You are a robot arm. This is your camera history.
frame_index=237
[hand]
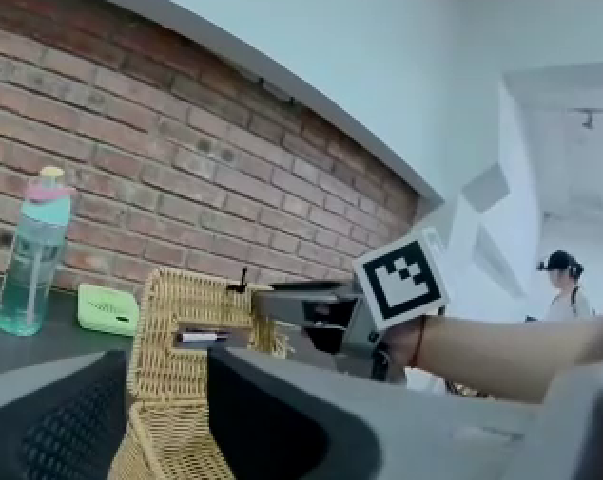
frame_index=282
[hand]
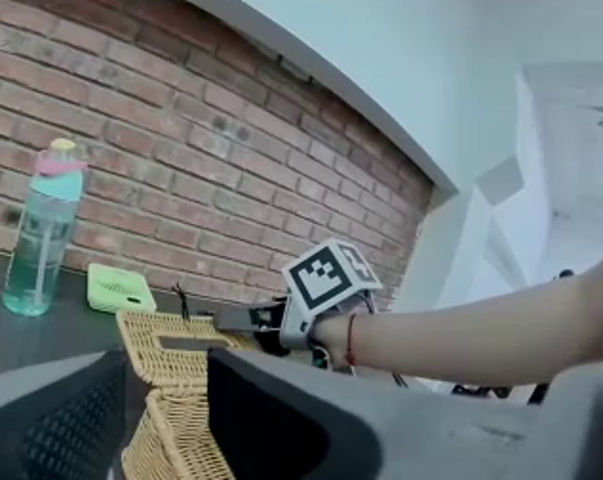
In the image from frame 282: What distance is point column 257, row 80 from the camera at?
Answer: About 68.7 centimeters
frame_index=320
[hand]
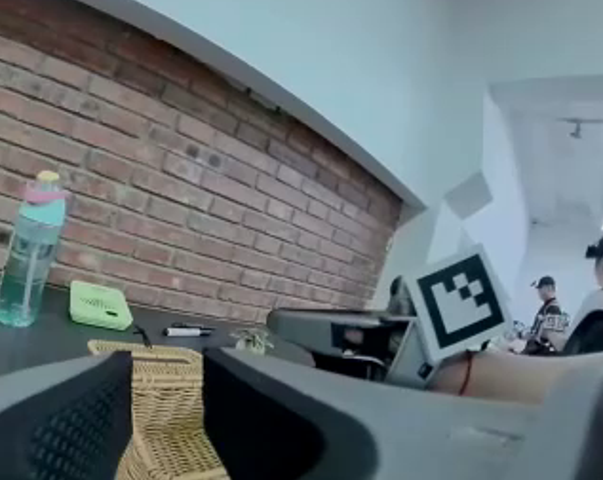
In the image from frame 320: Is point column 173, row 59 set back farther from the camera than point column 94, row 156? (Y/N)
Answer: Y
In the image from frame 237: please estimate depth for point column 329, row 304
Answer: About 29.1 centimeters
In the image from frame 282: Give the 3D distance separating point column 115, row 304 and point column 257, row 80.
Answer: About 63.9 centimeters
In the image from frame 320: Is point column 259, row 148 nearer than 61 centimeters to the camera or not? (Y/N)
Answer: N
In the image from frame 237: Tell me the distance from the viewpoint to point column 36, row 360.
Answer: About 26.9 centimeters
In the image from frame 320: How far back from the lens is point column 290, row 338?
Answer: About 25.2 centimeters
